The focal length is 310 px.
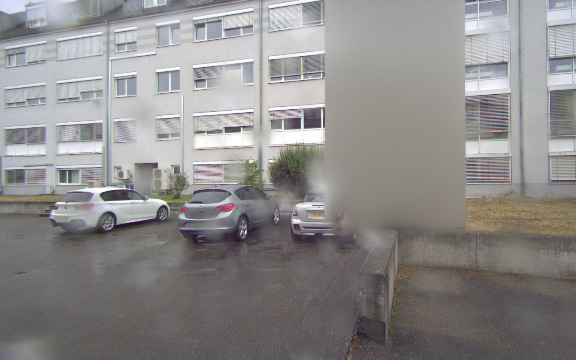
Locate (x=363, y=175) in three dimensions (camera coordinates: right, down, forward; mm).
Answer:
(4285, -220, 17496)

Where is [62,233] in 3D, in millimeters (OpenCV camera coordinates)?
(-7004, 1590, 9709)

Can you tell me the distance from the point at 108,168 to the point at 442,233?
22740 mm

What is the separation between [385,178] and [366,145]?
207 centimetres

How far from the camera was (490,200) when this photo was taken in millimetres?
11783

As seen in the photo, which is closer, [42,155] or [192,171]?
[192,171]

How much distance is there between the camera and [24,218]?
13.7 m

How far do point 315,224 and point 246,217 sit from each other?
210 cm

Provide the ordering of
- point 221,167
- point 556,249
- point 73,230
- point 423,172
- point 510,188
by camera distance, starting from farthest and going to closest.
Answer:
point 221,167 → point 423,172 → point 510,188 → point 73,230 → point 556,249

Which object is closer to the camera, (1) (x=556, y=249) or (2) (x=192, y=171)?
(1) (x=556, y=249)

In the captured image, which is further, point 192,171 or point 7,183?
point 7,183

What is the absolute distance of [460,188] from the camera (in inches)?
638

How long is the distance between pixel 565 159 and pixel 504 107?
3685mm

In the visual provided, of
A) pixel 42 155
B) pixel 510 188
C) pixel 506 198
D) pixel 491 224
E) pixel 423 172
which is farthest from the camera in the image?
pixel 42 155

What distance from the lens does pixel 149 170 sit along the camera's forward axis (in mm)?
23158

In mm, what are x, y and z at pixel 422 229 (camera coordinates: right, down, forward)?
(2403, 858, 5485)

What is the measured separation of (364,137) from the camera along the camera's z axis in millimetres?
17495

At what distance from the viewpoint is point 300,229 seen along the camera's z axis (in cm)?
793

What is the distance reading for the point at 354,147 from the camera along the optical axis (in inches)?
694

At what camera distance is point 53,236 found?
9454 millimetres

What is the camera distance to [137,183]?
22.0 meters

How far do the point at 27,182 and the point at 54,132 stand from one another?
4533mm

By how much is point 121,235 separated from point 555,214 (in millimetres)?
12895
